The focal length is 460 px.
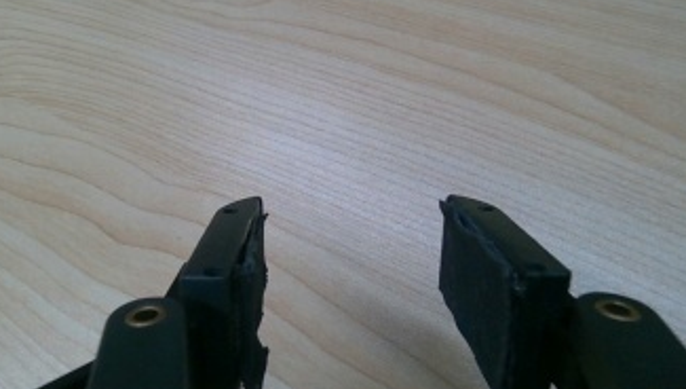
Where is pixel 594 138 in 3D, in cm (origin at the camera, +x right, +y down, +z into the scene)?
(8.4, -1.9, 15.9)

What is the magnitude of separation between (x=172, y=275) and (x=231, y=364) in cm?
9.4

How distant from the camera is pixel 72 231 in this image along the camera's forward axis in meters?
0.17

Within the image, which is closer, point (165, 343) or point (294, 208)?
point (165, 343)

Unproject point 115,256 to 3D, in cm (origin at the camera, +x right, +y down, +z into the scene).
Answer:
(-8.3, 2.3, 16.1)

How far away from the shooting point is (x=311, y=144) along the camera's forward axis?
0.17 metres

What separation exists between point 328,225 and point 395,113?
5.1cm

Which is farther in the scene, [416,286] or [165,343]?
[416,286]

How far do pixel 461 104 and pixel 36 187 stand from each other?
17.4 centimetres

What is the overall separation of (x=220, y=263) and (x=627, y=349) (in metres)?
0.06

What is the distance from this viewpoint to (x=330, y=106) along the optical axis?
18.0cm

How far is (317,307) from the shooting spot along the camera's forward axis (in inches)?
5.63

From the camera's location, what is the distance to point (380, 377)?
5.16 inches

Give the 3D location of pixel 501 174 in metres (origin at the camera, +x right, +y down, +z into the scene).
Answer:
(0.053, -0.007, 0.157)

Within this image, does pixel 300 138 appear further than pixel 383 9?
No

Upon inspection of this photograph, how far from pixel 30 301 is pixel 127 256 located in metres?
0.04

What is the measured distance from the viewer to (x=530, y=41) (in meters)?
0.18

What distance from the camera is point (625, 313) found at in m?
0.07

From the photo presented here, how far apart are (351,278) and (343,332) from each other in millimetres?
17

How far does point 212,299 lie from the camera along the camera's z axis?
6.8 centimetres

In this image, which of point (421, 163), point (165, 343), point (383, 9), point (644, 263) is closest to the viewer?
point (165, 343)

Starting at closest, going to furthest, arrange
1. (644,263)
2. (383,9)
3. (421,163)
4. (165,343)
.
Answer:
(165,343) < (644,263) < (421,163) < (383,9)

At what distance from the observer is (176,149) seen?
18.1 centimetres
